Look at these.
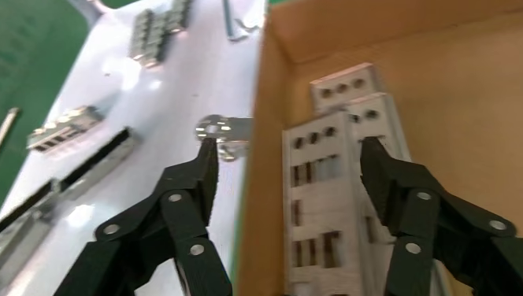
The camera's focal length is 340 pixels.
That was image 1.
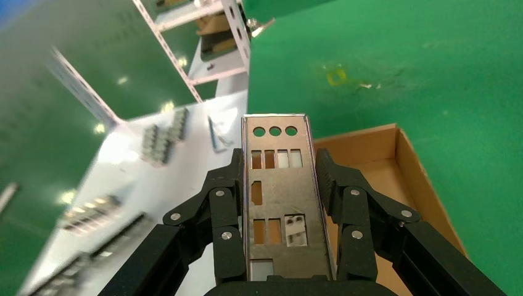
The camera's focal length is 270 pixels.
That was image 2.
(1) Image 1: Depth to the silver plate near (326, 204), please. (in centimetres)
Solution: 18.7 cm
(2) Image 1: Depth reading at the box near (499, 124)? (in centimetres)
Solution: 18.3 cm
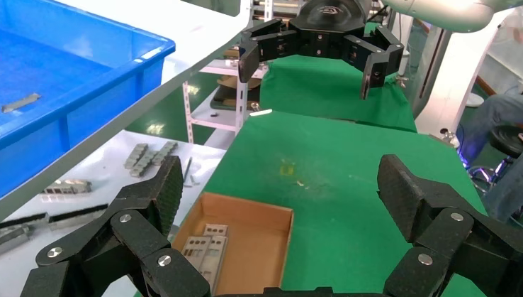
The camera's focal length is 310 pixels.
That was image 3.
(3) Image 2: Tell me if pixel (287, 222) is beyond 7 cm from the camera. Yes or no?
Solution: Yes
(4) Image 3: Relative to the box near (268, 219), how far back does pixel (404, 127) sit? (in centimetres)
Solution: 72.0 cm
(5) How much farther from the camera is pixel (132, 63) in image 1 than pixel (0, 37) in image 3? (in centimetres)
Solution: 12.7 cm
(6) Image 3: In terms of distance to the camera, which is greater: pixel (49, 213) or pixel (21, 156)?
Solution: Pixel (49, 213)
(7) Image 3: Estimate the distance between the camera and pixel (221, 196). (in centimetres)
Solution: 58.9 cm
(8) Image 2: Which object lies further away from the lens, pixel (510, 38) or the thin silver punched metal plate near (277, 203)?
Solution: Pixel (510, 38)
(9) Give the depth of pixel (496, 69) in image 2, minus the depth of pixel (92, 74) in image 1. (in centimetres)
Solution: -24.3 cm
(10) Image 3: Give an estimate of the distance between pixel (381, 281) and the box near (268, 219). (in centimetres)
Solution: 21.6 cm
